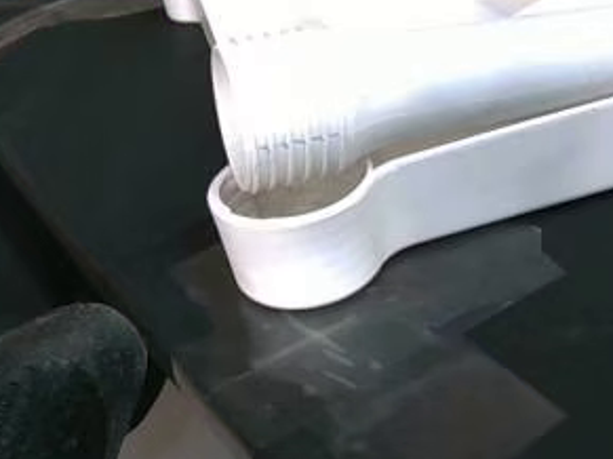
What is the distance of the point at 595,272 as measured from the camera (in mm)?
266

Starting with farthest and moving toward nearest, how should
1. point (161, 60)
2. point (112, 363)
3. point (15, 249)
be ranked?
1. point (15, 249)
2. point (161, 60)
3. point (112, 363)

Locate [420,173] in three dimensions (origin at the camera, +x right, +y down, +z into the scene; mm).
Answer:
(35, -17, 263)

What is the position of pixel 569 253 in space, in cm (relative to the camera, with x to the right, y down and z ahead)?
(8.5, 0.8, 27.4)

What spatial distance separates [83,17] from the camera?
1.852 ft

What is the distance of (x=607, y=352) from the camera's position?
23.7cm

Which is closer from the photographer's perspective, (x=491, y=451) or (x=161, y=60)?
(x=491, y=451)

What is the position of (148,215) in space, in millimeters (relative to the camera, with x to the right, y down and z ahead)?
(-60, -5, 336)

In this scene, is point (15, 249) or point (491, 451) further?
point (15, 249)

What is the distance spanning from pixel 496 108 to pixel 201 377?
0.396 ft

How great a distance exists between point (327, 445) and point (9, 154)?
250mm

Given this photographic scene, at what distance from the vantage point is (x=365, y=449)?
22.3 centimetres

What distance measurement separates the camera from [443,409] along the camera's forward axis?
0.230 meters

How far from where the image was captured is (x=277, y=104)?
24.1 centimetres

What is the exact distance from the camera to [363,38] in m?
0.254

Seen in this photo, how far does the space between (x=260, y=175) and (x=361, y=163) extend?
1.30 inches

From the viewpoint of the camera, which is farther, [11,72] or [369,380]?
[11,72]

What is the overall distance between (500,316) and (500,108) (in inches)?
2.52

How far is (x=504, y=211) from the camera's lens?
0.929 ft

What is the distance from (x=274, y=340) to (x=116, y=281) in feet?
0.228

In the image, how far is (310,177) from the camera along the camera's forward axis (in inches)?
10.08

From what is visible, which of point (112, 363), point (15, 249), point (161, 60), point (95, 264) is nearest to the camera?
point (112, 363)

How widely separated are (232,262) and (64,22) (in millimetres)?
351
